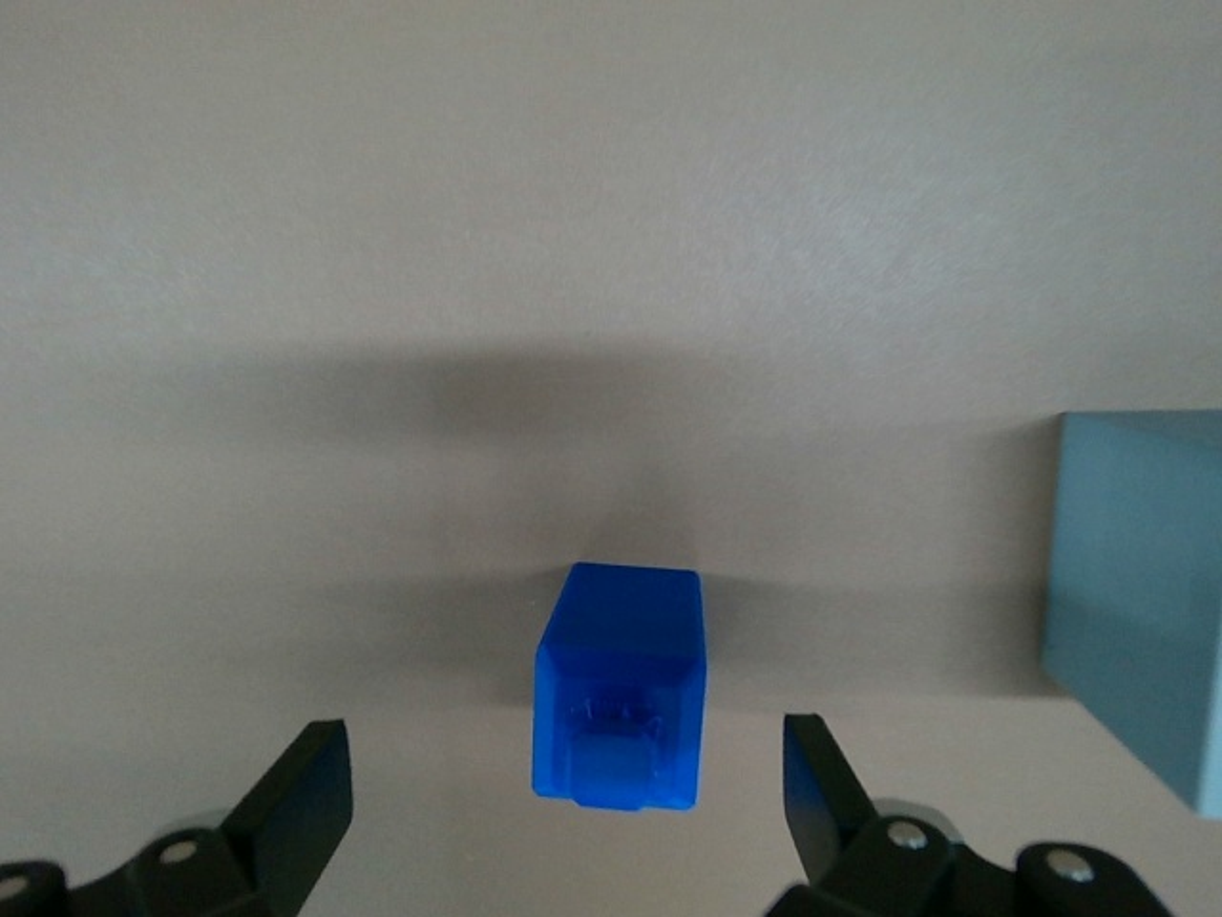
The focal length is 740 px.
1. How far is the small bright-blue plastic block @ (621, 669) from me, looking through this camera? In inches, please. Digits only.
7.4
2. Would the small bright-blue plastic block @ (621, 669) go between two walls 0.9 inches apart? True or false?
False
